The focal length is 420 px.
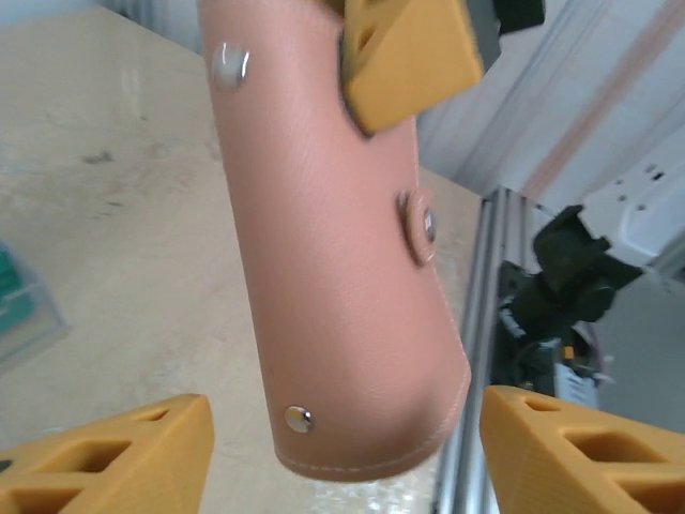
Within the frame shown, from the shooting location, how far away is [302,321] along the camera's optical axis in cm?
8.5

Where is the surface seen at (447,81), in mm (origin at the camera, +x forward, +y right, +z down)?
(105, 28, -43)

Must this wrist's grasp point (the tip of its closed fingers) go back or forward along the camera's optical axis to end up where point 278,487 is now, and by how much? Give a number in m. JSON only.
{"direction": "forward", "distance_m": 0.195}

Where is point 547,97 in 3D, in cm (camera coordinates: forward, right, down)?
(61.3, 31.0, -23.2)

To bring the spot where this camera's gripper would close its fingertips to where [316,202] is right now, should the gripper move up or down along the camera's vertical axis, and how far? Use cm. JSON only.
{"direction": "up", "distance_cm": 4.4}

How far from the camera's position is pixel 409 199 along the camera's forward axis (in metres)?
0.11

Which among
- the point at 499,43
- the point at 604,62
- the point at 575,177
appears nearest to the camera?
the point at 499,43

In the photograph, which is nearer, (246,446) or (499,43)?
(499,43)

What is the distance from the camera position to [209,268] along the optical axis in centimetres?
39.8

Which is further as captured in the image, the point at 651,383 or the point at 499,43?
the point at 651,383

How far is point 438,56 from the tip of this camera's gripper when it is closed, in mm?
85

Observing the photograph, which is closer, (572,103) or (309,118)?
(309,118)

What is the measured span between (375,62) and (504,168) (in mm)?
666

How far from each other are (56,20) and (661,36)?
837mm

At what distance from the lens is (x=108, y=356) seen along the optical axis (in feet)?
1.02

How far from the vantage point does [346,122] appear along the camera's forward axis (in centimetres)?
9.3

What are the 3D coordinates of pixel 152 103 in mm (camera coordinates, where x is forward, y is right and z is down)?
(549, -246, -200)

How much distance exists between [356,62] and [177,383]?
11.42 inches

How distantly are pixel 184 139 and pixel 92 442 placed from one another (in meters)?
0.50

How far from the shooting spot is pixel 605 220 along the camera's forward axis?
365mm

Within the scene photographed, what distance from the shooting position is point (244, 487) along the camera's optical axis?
282 mm

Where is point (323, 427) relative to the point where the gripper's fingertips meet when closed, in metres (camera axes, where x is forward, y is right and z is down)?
(-0.007, -0.004, 0.002)

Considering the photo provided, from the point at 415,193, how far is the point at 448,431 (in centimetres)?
5.9

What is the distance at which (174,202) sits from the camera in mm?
442

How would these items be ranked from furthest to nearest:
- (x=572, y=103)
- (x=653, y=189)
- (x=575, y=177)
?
(x=575, y=177)
(x=572, y=103)
(x=653, y=189)

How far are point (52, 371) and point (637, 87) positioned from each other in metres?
0.74

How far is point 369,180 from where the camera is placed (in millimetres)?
96
